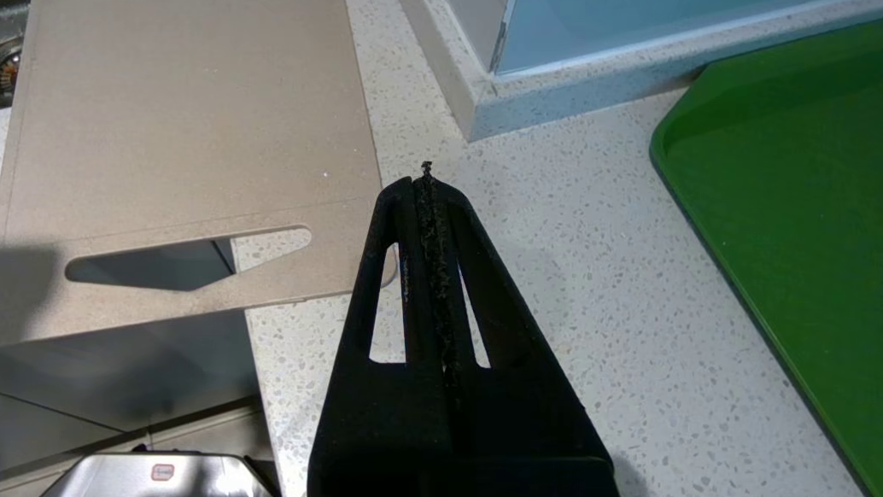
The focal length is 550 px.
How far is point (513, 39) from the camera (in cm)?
31.0
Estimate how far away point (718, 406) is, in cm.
28.6
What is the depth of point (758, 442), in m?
0.278
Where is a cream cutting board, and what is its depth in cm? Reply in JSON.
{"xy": [178, 96], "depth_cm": 38.6}
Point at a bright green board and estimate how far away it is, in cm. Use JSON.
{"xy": [803, 207], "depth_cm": 34.3}
